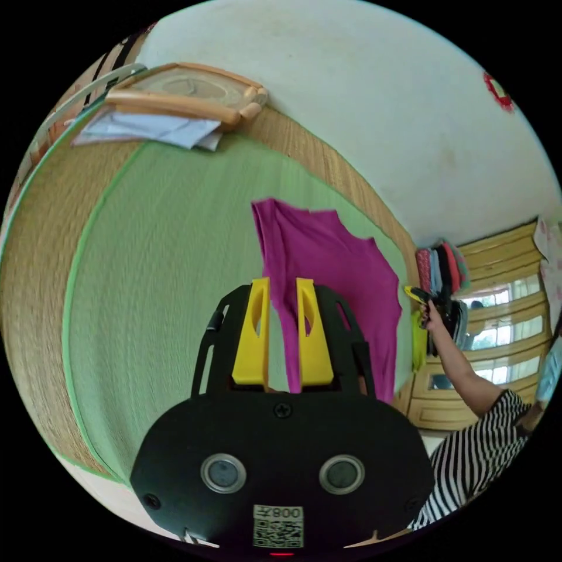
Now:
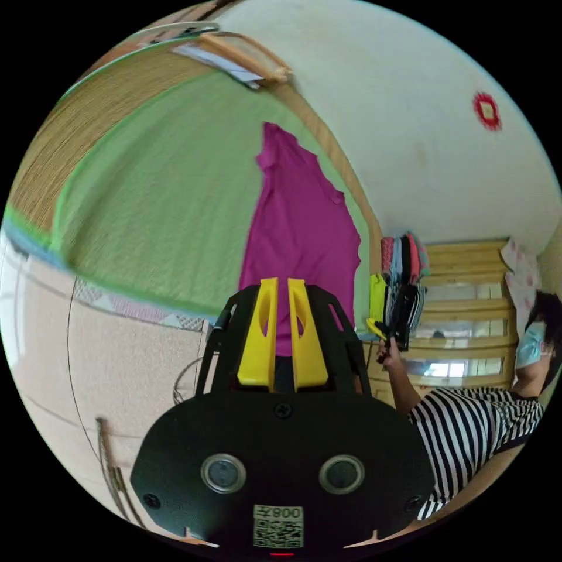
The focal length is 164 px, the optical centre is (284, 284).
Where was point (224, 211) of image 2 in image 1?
hidden
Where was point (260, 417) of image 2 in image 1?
on the gripper
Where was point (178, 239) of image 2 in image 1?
hidden
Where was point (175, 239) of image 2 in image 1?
hidden
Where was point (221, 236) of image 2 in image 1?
hidden
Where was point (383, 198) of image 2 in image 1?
[412, 214]
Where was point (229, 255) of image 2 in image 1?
hidden
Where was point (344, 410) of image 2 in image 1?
on the gripper
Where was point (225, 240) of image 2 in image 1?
hidden
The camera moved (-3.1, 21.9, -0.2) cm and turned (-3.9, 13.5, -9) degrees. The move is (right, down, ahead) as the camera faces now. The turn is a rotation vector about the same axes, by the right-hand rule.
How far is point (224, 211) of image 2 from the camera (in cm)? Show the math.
Match in image 1: hidden, so can't triangulate
Depth by eye ≈ 24.4 cm
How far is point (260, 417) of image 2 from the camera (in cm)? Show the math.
Match in image 1: it moves with the camera, so can't triangulate
Depth by eye ≈ 4.4 cm
